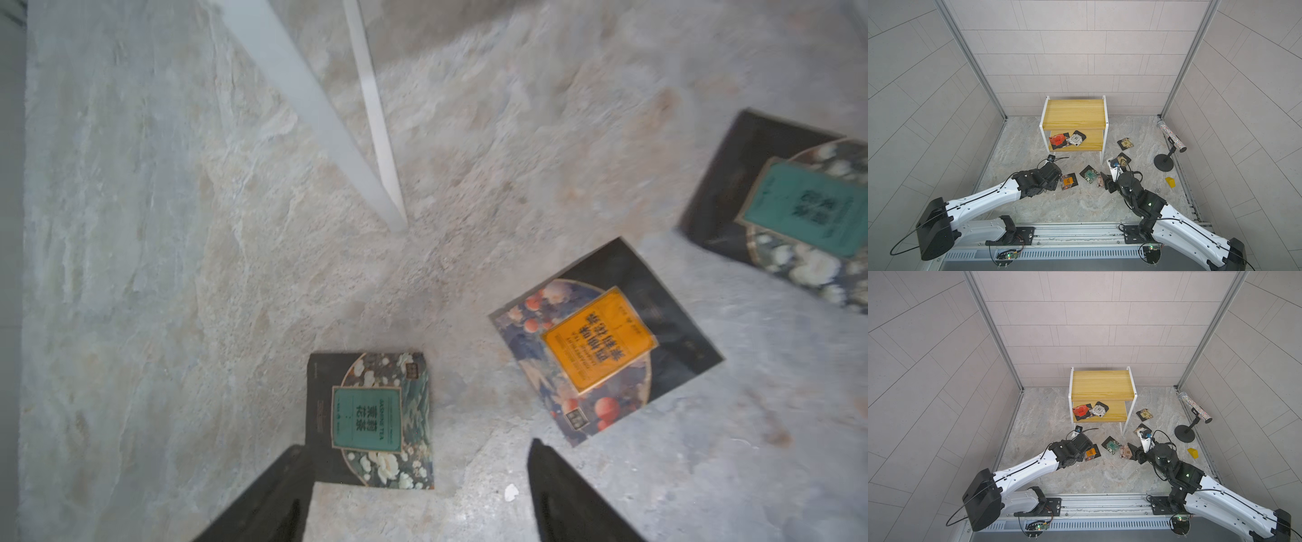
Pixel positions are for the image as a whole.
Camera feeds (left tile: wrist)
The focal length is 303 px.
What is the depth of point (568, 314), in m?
0.177
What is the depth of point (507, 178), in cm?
19.4
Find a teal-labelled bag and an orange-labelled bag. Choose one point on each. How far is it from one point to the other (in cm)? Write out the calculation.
Teal-labelled bag: pixel (372, 418), depth: about 19.4 cm
Orange-labelled bag: pixel (602, 342), depth: about 17.1 cm
Difference in the image plane: about 14.3 cm
Depth difference = 19.4 - 17.1 = 2.3 cm
Straight-line distance = sqrt(difference in the image plane^2 + depth difference^2) = sqrt(14.3^2 + 2.3^2) = 14.5 cm
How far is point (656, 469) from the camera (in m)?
0.159
